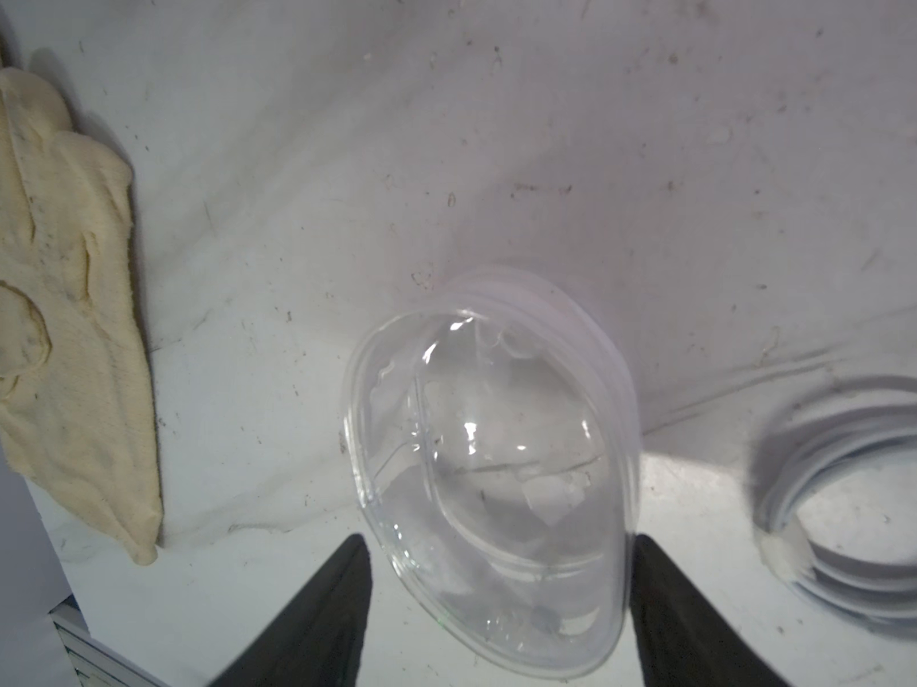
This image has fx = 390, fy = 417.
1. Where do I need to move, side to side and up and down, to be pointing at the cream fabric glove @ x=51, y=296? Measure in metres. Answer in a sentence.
Move 0.215 m to the left and 0.022 m up.
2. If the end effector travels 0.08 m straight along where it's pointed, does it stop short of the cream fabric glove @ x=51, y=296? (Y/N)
Y
